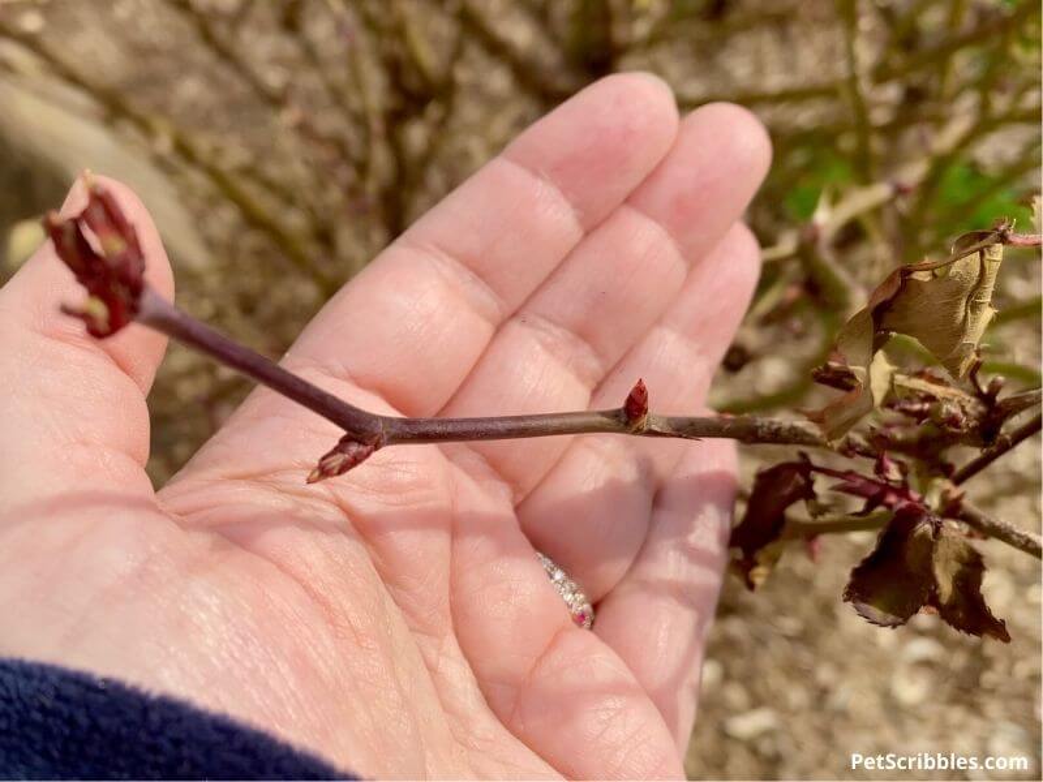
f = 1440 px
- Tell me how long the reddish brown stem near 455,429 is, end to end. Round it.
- Approximately 10cm.
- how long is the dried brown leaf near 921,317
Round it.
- 4cm.
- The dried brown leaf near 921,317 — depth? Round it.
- I'd estimate 21cm.
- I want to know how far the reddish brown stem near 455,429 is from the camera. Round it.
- Somewhere near 20cm.
